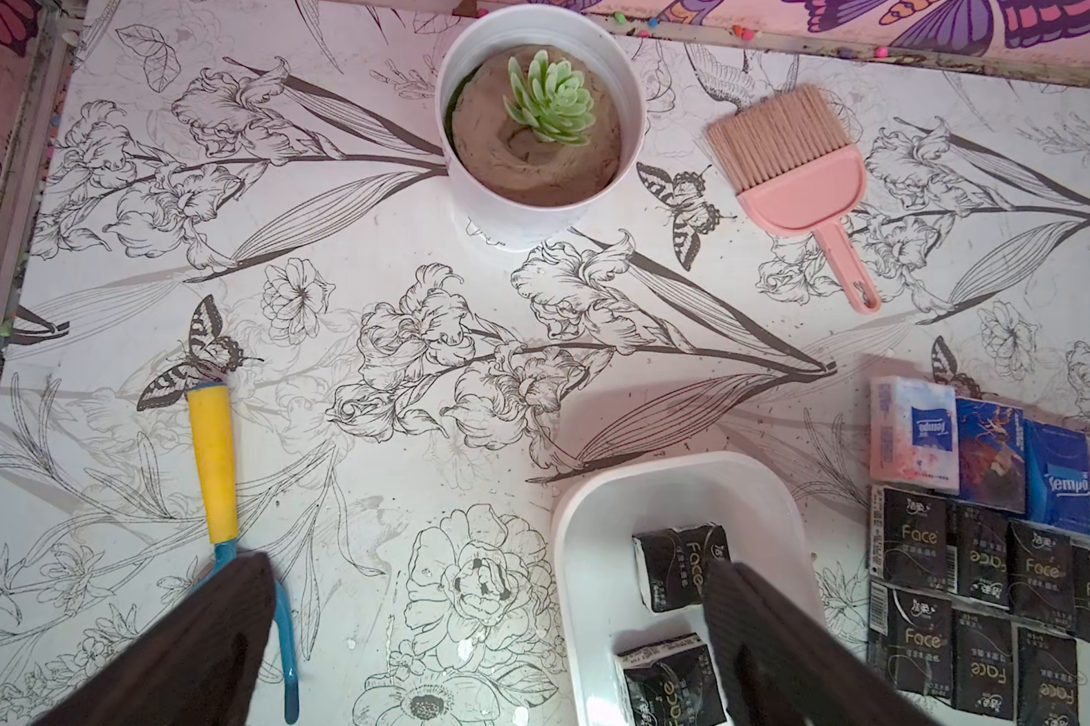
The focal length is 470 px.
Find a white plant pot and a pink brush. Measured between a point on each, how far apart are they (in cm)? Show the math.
White plant pot: pixel (524, 21), depth ~ 29.9 cm
Pink brush: pixel (792, 162), depth ~ 40.8 cm
Gap in the image plane ~ 24.7 cm
Depth gap = 40.8 - 29.9 = 10.9 cm
Total distance = sqrt(gap in the image plane**2 + depth gap**2) = sqrt(24.7**2 + 10.9**2) = 27.0 cm
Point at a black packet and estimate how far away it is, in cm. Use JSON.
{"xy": [1046, 654], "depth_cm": 33.3}
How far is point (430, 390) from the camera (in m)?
0.360
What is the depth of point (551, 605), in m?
0.340
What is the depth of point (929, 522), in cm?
34.6
